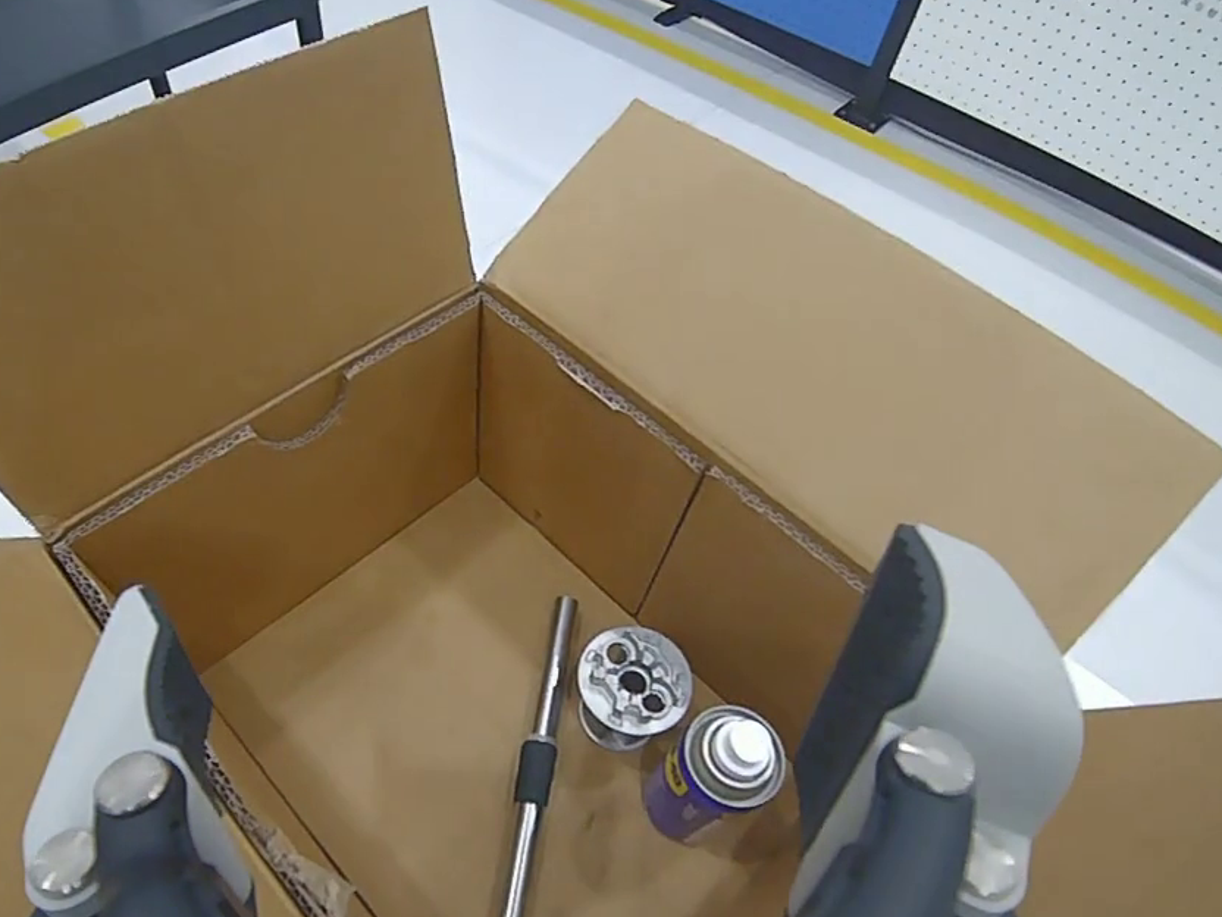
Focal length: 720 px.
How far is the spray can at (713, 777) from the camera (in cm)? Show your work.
Physical size ≈ 4.1 cm
Opposite edges: (689, 724), (730, 815)
Apparent size = √((730 - 689)² + (815 - 724)²) = 100 px
Distance = focal length × physical size / apparent size = 720 × 4.1 / 100 = 29.5 cm
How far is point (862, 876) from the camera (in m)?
0.07
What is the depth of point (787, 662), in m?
0.35
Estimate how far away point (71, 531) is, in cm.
28.4
